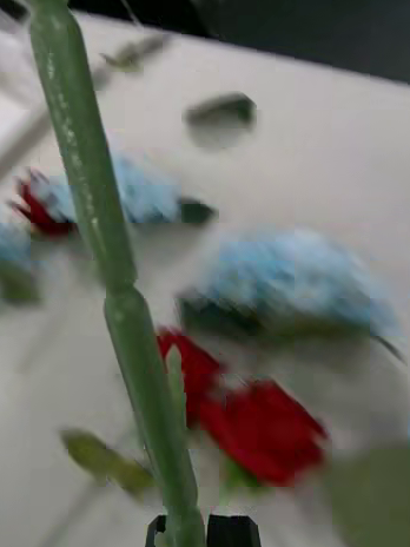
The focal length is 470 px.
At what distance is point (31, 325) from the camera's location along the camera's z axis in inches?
21.67

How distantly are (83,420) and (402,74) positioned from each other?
1518mm

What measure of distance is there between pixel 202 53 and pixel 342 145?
0.32 metres

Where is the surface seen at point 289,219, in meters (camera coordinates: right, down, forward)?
(0.084, -0.053, 0.471)

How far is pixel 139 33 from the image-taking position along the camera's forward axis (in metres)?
0.82

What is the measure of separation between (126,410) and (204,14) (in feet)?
7.44

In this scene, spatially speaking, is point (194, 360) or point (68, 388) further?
point (68, 388)

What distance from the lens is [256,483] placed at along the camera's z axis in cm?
32.5

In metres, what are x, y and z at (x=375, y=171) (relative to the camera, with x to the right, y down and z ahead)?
(0.165, -0.099, 0.458)

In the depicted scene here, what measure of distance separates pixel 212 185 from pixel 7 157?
418 mm

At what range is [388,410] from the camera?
340mm

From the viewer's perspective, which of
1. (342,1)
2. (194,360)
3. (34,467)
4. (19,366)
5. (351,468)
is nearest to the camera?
(351,468)

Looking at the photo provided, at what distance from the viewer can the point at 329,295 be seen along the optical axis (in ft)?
1.15

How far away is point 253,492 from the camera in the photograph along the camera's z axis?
0.35 m

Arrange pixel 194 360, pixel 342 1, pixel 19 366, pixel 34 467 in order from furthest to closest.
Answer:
1. pixel 342 1
2. pixel 19 366
3. pixel 34 467
4. pixel 194 360

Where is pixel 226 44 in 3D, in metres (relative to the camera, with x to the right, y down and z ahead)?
(0.093, -0.986, 2.045)

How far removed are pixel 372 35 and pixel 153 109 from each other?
1.33m

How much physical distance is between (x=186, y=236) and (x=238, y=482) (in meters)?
0.27

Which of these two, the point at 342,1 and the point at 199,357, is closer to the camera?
the point at 199,357

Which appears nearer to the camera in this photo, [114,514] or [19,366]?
[114,514]

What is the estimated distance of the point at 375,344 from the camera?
370 millimetres

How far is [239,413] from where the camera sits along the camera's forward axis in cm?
32.1

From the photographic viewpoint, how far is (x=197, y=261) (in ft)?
1.62
